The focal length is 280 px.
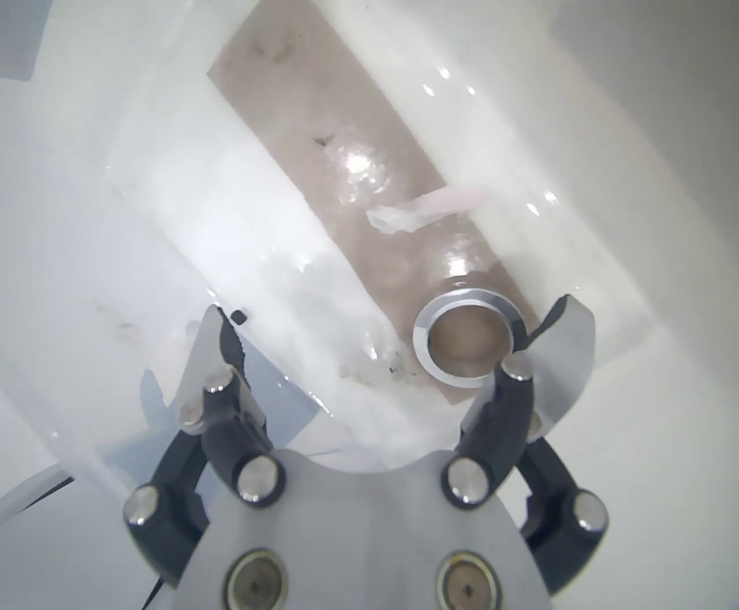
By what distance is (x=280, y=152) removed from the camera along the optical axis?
0.437 ft

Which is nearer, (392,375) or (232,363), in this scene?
(232,363)

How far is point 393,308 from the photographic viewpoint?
144mm

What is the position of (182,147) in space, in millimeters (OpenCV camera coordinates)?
(-101, -80, 145)

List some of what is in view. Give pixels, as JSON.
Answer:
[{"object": "silver metal ring", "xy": [456, 378]}]

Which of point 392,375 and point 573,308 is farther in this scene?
point 392,375

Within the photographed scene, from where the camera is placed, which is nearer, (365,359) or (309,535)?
(309,535)

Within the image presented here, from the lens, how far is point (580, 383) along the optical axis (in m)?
0.080

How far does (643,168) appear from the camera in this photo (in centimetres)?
10.1

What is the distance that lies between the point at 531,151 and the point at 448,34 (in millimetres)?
56

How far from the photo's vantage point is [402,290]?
139 millimetres

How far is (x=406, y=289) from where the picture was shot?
13.9cm

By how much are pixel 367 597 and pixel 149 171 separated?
208 millimetres

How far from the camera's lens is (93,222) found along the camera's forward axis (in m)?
0.176

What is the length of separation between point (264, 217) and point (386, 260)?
6.9cm

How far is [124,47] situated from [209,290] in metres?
0.143

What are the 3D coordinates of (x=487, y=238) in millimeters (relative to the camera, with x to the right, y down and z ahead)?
(53, -25, 123)

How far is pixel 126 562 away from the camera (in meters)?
0.263
